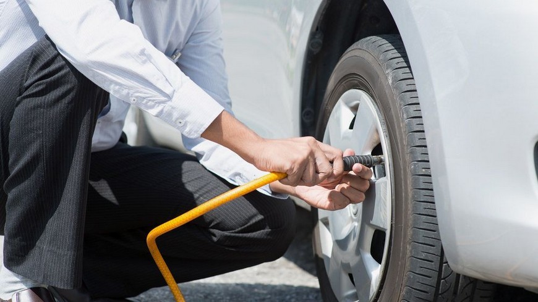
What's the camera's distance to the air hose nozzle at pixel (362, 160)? 5.8 feet.
